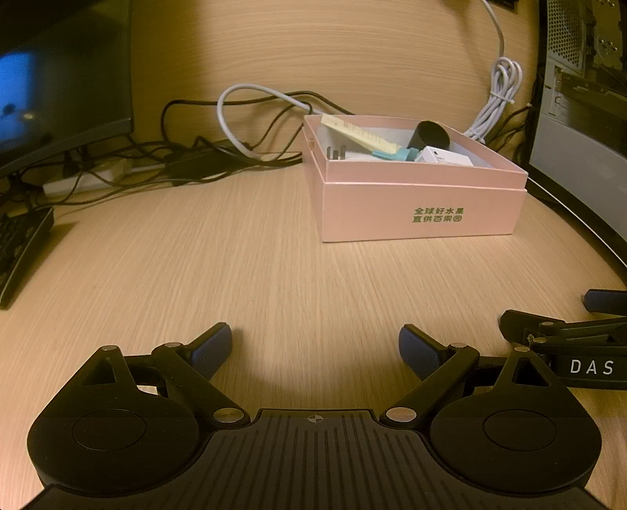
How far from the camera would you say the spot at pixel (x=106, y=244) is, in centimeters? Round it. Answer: It's 24 centimeters away.
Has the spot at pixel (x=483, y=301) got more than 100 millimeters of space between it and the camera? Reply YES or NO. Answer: YES
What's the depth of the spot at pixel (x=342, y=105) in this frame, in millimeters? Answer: The depth is 388 millimeters.
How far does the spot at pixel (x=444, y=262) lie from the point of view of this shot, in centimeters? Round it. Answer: 23 centimeters.
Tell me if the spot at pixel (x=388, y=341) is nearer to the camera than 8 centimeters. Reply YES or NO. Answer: NO
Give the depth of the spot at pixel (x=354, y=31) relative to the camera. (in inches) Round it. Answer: Roughly 13 inches from the viewpoint.
